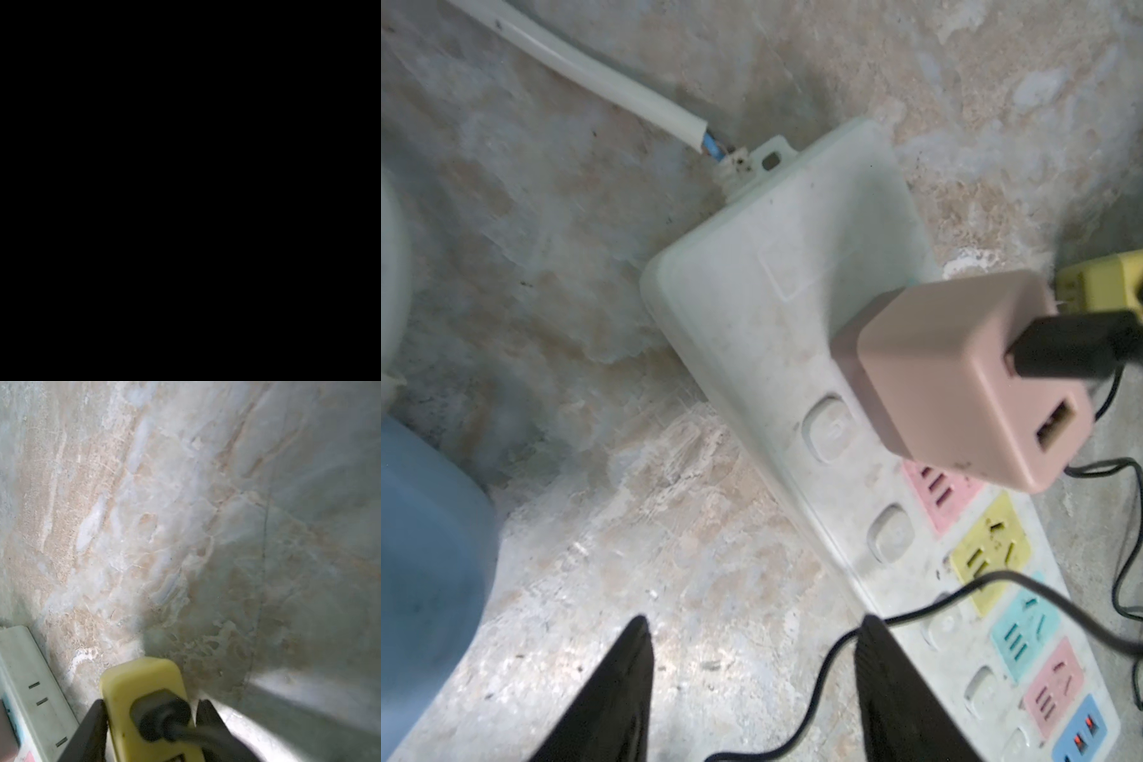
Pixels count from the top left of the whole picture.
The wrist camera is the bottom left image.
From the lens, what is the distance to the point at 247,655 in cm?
9.6

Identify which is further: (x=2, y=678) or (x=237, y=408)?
(x=2, y=678)

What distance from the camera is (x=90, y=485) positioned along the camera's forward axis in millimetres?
129

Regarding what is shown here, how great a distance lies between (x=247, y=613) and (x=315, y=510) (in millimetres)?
38

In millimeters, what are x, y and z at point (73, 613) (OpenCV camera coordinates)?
(-77, 26, 149)

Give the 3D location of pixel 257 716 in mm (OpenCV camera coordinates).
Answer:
(24, 51, 97)

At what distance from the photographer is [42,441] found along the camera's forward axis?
0.149 meters

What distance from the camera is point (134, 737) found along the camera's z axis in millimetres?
73

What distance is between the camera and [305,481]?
8.3cm

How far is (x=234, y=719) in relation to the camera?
0.333ft

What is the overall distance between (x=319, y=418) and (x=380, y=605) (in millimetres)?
53

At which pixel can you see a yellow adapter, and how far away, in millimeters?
(147,739), 71 millimeters

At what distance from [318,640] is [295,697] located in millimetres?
21

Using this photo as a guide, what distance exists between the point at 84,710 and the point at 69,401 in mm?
183

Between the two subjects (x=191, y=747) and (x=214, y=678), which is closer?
(x=191, y=747)

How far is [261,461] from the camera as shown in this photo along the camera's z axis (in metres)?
0.088

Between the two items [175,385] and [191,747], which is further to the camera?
[175,385]

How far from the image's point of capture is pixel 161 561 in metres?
0.111
